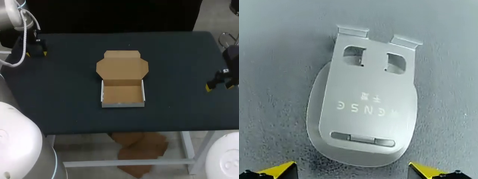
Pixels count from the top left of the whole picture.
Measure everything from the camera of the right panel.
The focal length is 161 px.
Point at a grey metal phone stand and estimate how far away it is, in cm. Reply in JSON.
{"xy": [363, 108], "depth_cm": 10.2}
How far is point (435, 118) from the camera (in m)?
0.122
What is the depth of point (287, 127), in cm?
11.7
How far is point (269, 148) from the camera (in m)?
0.115
